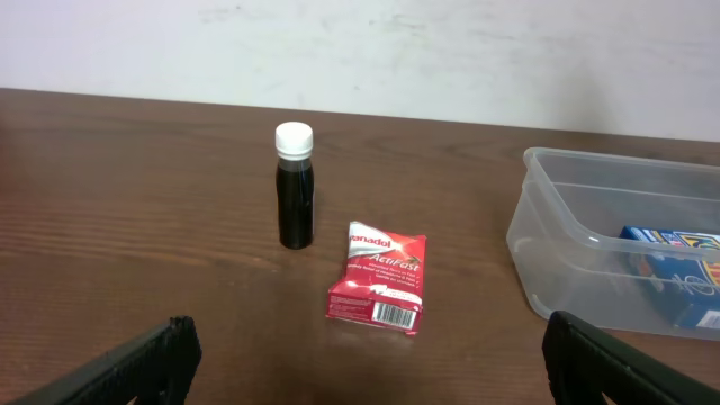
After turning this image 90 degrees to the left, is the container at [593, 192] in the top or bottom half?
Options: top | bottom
top
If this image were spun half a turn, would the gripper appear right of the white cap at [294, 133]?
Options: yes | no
no
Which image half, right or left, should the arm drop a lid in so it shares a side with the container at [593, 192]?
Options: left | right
right
